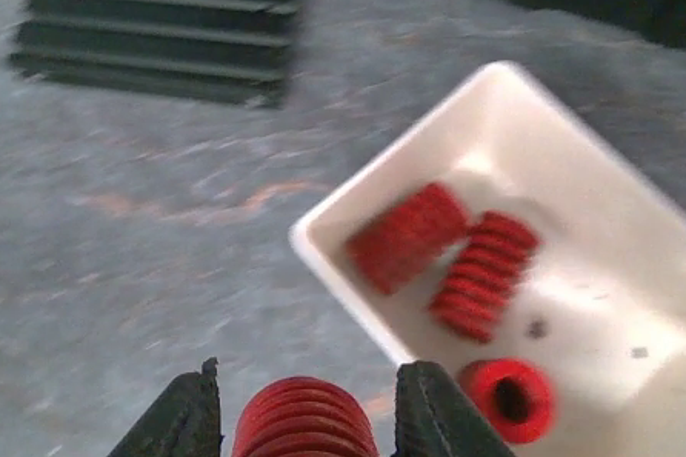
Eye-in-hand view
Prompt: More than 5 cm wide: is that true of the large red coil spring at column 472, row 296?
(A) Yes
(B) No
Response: (B) No

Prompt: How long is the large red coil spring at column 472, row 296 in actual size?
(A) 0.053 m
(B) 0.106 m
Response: (A) 0.053 m

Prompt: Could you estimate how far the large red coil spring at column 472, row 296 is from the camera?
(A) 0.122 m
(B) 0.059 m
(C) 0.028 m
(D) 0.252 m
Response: (D) 0.252 m

